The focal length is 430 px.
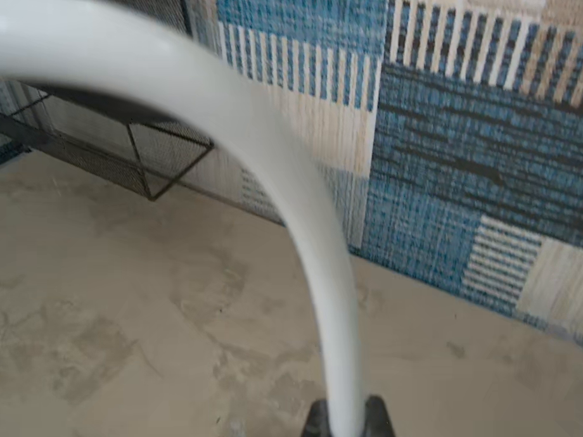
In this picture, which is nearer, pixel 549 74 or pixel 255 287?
pixel 549 74

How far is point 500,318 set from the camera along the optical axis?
492 mm

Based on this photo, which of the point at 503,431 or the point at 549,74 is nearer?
the point at 549,74

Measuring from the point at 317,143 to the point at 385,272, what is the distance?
0.180 meters

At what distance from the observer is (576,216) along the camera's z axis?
409mm

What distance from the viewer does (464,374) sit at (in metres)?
0.448

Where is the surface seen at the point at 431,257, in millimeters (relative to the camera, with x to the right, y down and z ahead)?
(183, 46, 538)

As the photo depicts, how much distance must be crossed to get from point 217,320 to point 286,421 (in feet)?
0.455

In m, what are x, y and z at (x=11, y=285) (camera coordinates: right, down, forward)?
(-0.332, 0.073, 0.570)

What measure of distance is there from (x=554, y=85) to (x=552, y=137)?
4.8cm

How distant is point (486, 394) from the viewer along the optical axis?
43.1 cm

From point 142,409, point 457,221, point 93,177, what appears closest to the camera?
point 142,409

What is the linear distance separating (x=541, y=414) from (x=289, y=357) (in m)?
0.263

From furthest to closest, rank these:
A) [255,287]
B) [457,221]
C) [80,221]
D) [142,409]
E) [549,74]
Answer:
[80,221]
[255,287]
[457,221]
[142,409]
[549,74]

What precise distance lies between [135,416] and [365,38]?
41.7cm

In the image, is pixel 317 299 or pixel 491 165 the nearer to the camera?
pixel 317 299

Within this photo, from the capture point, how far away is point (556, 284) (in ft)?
1.510

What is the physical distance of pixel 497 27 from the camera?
358 millimetres

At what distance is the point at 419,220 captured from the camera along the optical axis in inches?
20.43

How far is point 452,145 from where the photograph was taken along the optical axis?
44.4 cm

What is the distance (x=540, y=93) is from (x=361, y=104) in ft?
0.619

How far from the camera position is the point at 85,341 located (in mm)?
506

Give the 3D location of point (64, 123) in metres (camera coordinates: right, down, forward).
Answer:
(-0.377, -0.153, 0.772)
